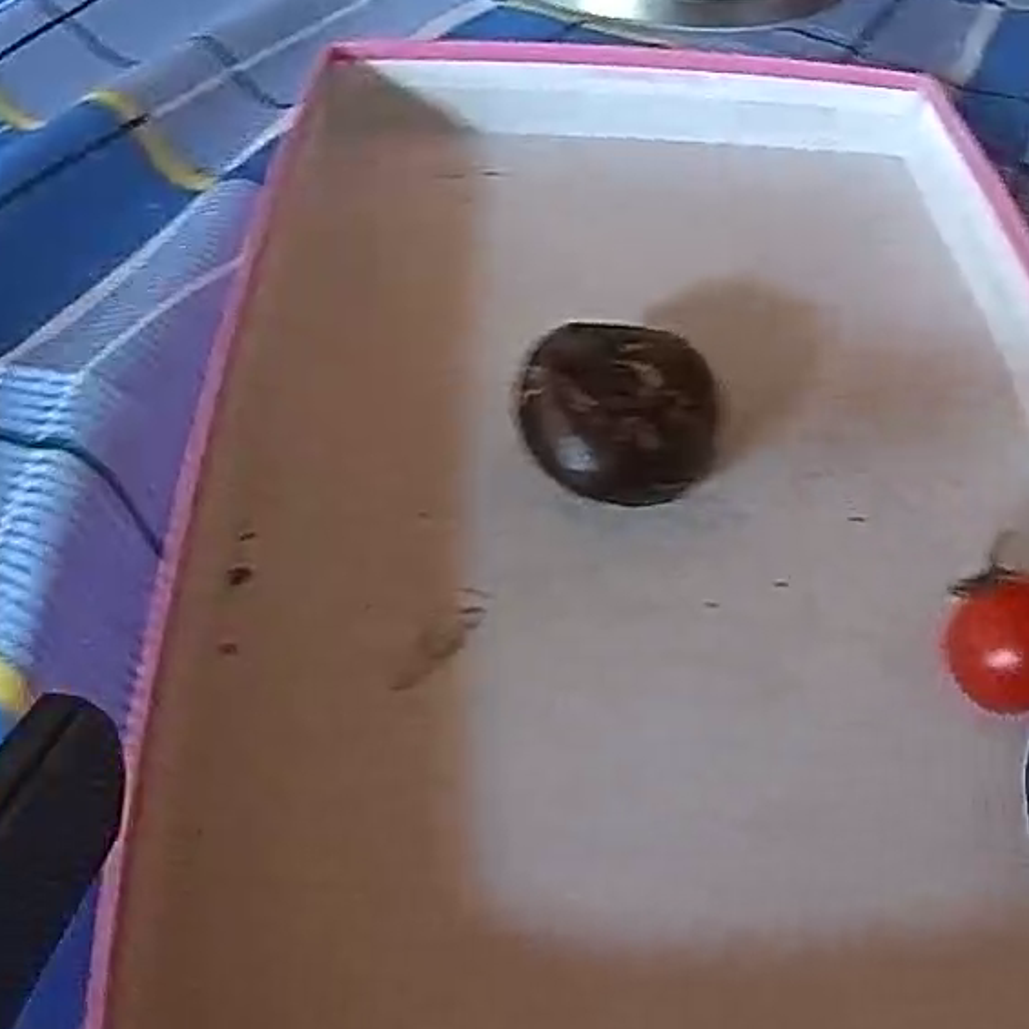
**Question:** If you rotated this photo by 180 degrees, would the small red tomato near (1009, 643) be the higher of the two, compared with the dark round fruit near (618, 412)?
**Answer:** yes

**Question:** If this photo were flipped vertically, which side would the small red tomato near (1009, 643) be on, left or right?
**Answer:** right

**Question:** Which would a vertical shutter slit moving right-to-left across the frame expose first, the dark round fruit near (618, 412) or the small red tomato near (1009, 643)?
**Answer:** the small red tomato

